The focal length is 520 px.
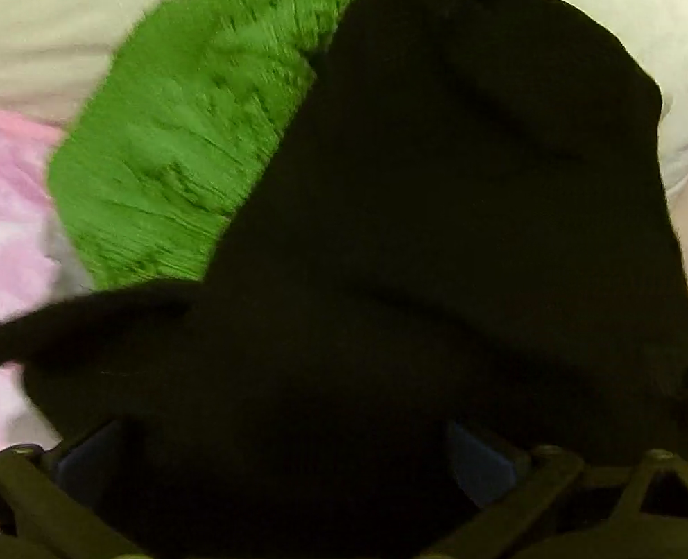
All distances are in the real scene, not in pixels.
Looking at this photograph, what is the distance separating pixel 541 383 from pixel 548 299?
0.095 ft

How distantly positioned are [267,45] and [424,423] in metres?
0.166

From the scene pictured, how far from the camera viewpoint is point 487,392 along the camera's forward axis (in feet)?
0.478

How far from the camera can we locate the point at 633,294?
0.186 m

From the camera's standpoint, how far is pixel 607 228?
19.4cm

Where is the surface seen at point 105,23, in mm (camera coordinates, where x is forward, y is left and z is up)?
(295, 156, 177)

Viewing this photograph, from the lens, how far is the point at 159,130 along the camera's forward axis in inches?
7.74

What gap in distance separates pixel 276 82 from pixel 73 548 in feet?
0.610

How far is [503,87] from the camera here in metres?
0.198

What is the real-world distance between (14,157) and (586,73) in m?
0.385

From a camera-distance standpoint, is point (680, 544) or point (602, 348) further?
point (602, 348)

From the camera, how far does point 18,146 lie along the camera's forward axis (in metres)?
0.336

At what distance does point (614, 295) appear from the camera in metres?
0.180

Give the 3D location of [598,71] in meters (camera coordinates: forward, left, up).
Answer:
(0.228, -0.133, 0.106)

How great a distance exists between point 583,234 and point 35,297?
0.987 feet

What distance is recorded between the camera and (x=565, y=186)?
19.3cm

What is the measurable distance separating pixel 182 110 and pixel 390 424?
14.9 centimetres

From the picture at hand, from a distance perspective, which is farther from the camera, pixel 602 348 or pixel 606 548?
pixel 602 348

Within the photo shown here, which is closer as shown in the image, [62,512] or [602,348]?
[62,512]

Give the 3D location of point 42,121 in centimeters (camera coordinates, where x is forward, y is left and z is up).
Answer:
(35.1, 23.7, 13.0)

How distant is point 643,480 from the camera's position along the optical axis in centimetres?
7.8
